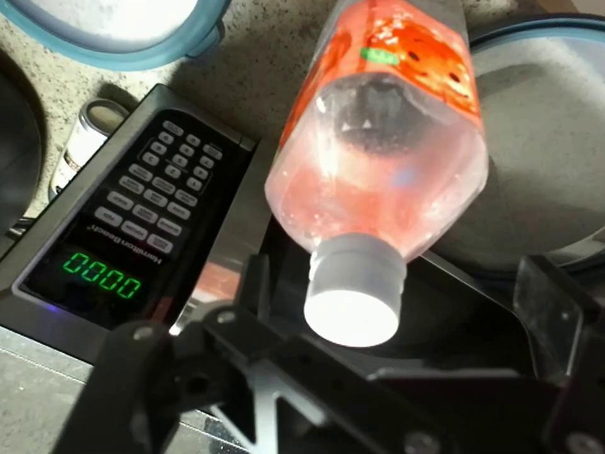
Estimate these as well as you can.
Query: Q: distance between the spot at pixel (430,256) and the spot at pixel (171,102)?
a. 11.9 inches
b. 6.6 inches
Result: a
Query: Which object lies further away from the lens, the spot at pixel (430,256) or the spot at pixel (0,293)?
a. the spot at pixel (0,293)
b. the spot at pixel (430,256)
Result: b
Query: closer one? the spot at pixel (508,285) / the spot at pixel (230,82)
a. the spot at pixel (230,82)
b. the spot at pixel (508,285)
Result: a
Query: Which one is more in the foreground, the spot at pixel (171,102) or the spot at pixel (166,384)?
a. the spot at pixel (171,102)
b. the spot at pixel (166,384)
Result: b
Query: what's the real distance the spot at pixel (541,106) to the spot at pixel (0,293)
a. 16.8 inches
b. 11.2 inches
Result: a
